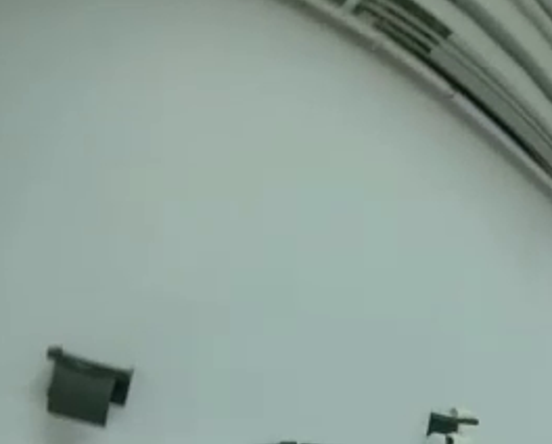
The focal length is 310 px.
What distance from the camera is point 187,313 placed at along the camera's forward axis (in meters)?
0.739

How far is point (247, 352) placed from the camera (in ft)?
2.466

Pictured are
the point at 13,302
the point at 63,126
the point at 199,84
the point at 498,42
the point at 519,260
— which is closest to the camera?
the point at 13,302

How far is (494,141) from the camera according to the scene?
4.954 ft

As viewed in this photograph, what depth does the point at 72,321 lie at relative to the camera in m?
0.643

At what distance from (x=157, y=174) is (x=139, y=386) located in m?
0.540

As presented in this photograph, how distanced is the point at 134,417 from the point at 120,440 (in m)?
0.067

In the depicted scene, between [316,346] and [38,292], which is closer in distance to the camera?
[38,292]

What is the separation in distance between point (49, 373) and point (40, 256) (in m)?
0.278

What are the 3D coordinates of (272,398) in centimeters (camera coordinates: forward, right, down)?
(72.8, -1.2, 45.6)

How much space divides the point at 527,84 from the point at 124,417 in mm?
1920

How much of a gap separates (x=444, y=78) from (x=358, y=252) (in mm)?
1093

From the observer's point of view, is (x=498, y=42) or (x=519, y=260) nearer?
(x=498, y=42)

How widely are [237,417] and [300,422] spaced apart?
0.178 m

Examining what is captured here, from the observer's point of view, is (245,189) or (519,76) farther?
(519,76)

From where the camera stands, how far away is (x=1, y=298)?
1.974ft

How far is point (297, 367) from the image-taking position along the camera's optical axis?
2.560 feet

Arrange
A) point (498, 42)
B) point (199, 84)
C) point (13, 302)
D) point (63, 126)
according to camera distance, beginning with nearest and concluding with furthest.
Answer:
point (13, 302)
point (63, 126)
point (199, 84)
point (498, 42)

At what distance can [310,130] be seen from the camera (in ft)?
3.487

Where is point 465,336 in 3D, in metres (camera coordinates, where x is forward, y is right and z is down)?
(1.032, 0.734, 0.414)

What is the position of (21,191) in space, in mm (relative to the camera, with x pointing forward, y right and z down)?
(699, -640, -105)

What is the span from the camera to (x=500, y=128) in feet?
5.010

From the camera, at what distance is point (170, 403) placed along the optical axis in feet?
2.128
